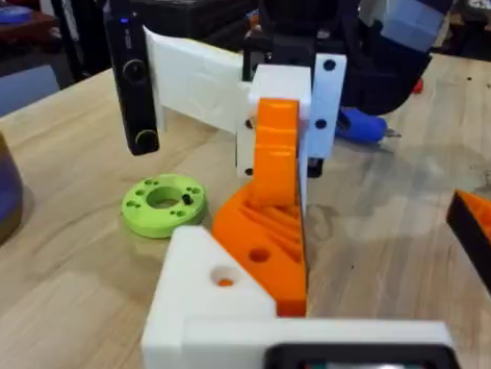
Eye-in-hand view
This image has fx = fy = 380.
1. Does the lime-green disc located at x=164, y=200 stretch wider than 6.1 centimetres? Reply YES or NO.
YES
